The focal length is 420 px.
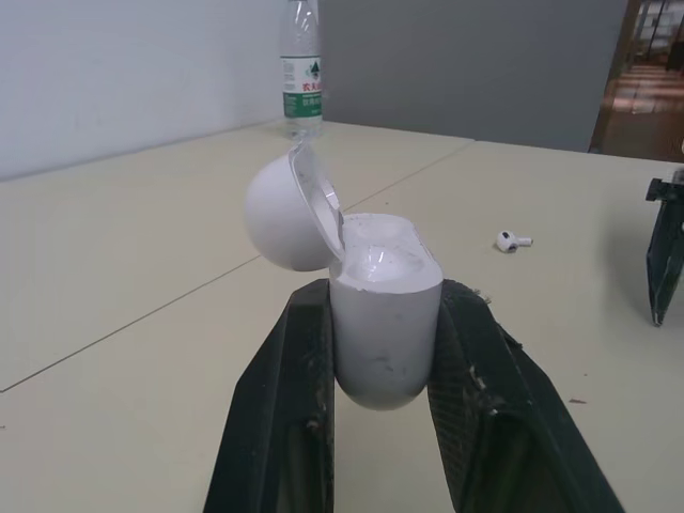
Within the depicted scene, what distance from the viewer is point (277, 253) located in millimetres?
77

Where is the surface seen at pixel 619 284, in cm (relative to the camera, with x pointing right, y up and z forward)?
(18.3, -1.8, 27.5)

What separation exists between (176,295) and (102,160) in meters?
0.428

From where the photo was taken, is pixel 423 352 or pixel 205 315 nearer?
pixel 423 352

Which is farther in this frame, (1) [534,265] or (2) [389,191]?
(2) [389,191]

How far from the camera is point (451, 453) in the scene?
0.069 meters

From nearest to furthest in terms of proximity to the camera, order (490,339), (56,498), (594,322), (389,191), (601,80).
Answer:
(490,339) < (56,498) < (594,322) < (389,191) < (601,80)

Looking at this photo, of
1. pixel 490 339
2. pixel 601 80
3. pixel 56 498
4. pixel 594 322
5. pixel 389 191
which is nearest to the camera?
pixel 490 339

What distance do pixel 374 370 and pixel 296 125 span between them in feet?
2.117

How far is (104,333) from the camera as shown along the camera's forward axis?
0.245 meters

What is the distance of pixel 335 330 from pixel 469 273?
23.7 cm

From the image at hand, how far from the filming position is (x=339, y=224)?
0.081m

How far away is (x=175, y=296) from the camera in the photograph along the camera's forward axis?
0.912ft

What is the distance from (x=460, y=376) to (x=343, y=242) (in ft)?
0.102

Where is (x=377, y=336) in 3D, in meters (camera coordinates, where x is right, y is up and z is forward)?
(0.006, -0.013, 0.072)

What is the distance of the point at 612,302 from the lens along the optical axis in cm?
25.8

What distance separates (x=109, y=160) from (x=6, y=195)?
0.149 meters

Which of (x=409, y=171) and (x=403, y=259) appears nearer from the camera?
(x=403, y=259)

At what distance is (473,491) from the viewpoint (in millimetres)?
66

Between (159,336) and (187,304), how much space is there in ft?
0.105

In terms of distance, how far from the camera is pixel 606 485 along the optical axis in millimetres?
54

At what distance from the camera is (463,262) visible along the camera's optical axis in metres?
0.310

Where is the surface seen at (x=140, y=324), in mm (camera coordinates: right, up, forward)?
(-122, -41, 252)
